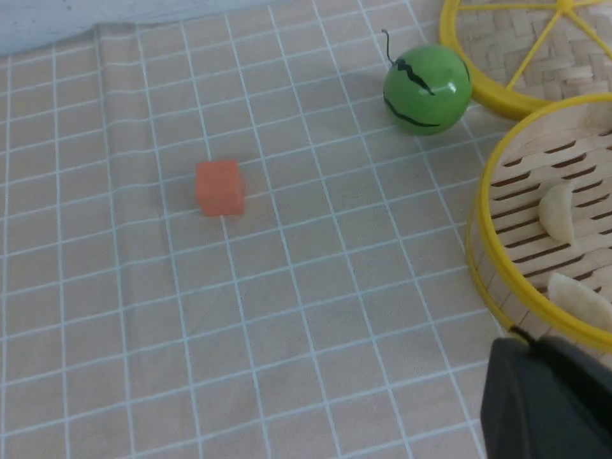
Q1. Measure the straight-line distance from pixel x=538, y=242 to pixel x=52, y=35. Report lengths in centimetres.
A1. Best guess: 53.6 cm.

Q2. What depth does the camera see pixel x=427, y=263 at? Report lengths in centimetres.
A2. The depth is 47.5 cm.

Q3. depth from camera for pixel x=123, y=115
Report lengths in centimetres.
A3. 57.2 cm, roughly.

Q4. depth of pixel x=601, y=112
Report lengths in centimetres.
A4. I'd say 47.3 cm.

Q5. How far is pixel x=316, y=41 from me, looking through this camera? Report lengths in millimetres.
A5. About 608 mm from the camera.

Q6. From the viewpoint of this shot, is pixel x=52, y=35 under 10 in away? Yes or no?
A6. no

